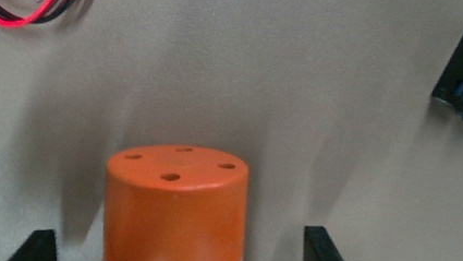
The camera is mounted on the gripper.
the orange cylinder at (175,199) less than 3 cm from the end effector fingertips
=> no
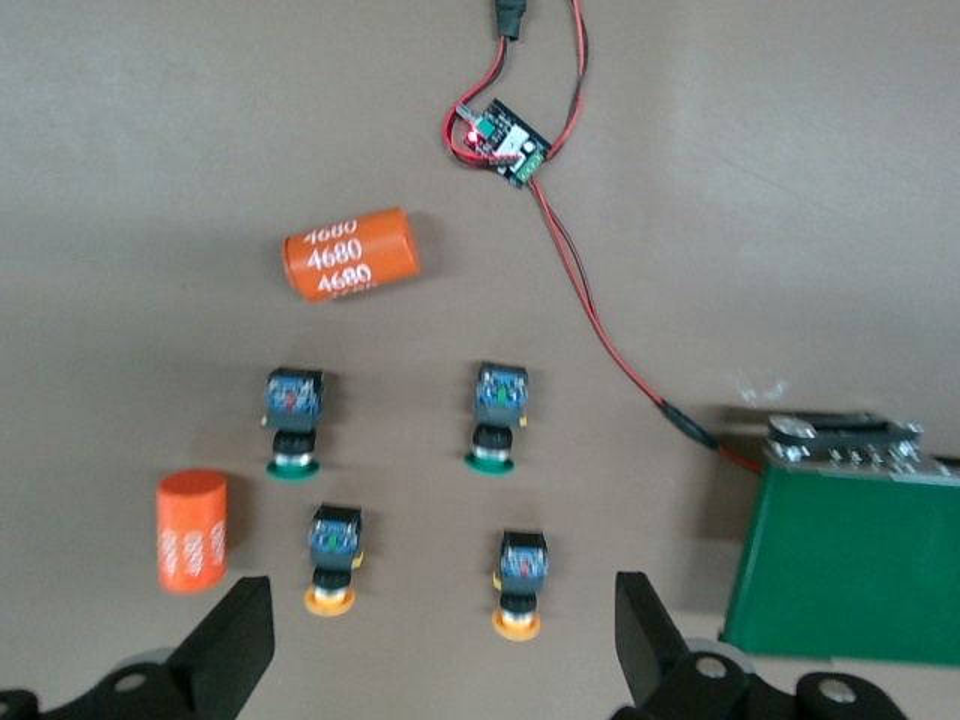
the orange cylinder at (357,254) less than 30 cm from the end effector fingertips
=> yes
